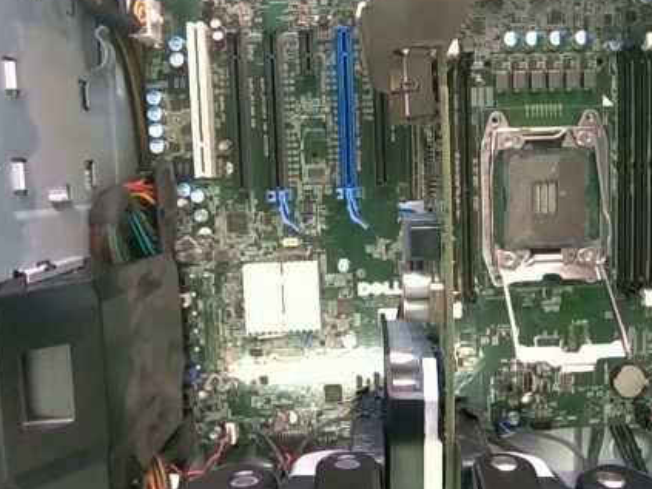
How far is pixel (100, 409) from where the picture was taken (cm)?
Pixel (100, 409) appears at a camera distance of 25.7 cm.

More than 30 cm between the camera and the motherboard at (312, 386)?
yep

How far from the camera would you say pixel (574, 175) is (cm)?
Looking through the camera, pixel (574, 175) is about 34.6 cm away.

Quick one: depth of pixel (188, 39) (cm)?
Along the camera's viewing axis, pixel (188, 39) is 34.0 cm out.

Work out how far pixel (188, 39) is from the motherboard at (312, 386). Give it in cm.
As the crow flies, pixel (188, 39) to the motherboard at (312, 386) is 21.3 cm.

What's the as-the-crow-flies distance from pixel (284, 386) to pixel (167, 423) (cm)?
A straight line from pixel (284, 386) to pixel (167, 423) would be 7.3 cm long.

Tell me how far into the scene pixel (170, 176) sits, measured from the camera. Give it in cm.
Seen from the camera, pixel (170, 176) lies at a depth of 35.7 cm.

